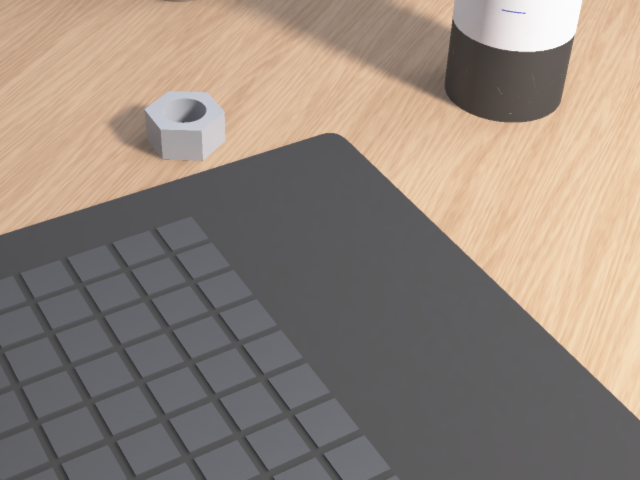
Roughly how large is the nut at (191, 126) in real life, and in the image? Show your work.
Physical size ≈ 3.6 cm
Endpoints: (146, 126), (224, 126)
Size in the image = 224 − 146 = 78 px
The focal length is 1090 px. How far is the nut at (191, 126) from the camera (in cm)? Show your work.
Distance from the camera = focal length × physical size ÷ size in the image = 1090 × 3.6 ÷ 78 = 50.3 cm
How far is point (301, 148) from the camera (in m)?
0.49
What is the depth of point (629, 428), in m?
0.37
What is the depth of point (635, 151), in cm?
52.0
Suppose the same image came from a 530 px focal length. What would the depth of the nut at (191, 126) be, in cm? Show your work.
Distance from the camera = focal length × physical size ÷ size in the image = 530 × 3.6 ÷ 78 = 24.5 cm
